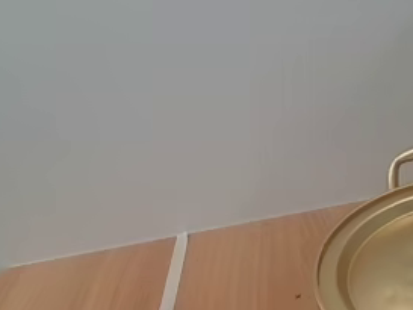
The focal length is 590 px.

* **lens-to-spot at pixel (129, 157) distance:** 20.5 inches
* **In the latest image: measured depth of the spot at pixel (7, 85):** 19.7 inches
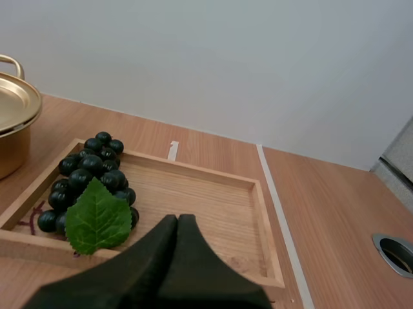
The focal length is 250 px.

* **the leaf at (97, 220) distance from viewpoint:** 8.2 inches
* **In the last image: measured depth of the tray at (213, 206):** 12.5 inches
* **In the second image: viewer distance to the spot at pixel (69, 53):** 16.4 inches
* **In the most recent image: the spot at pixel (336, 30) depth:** 15.4 inches
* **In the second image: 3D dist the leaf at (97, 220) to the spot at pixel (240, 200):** 7.4 inches
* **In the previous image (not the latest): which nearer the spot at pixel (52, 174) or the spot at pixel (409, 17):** the spot at pixel (409, 17)
